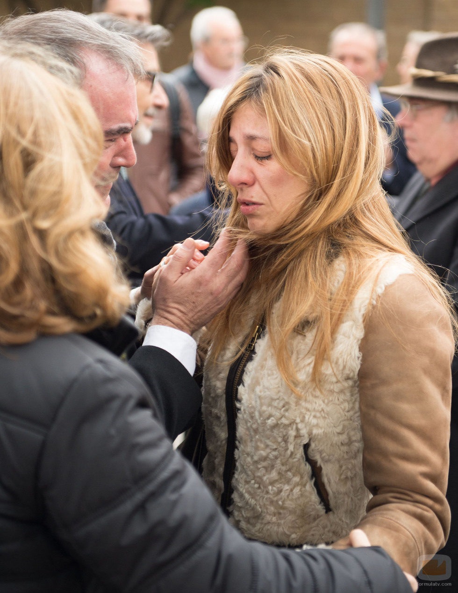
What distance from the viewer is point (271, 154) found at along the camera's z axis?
5.56 ft

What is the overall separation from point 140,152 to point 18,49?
2.81 m

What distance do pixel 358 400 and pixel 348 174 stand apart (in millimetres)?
621

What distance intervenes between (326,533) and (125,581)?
0.87 m

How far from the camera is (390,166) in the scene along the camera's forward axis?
493cm

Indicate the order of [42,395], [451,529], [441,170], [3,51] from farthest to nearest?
[441,170]
[451,529]
[3,51]
[42,395]

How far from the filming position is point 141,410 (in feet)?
3.20

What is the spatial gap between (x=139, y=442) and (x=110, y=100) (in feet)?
4.32

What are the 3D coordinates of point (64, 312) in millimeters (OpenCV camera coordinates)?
(-274, 26, 1010)

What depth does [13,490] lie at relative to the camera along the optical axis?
93 centimetres

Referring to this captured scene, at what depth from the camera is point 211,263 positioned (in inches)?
71.3

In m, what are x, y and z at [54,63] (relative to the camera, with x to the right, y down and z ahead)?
(-0.37, -0.50, 1.30)

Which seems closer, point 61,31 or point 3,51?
point 3,51

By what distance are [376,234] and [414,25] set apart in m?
11.6

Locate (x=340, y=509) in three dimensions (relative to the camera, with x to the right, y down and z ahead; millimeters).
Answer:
(306, 582, 1657)

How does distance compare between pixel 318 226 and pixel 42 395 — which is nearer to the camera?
pixel 42 395

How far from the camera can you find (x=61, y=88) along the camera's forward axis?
1048mm

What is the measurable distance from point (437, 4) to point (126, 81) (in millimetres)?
11644

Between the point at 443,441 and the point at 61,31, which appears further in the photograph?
the point at 61,31

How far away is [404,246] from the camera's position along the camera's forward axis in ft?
5.76

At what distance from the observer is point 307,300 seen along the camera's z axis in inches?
64.1

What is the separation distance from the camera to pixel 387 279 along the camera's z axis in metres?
1.54

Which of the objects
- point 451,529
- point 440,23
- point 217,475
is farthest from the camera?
point 440,23
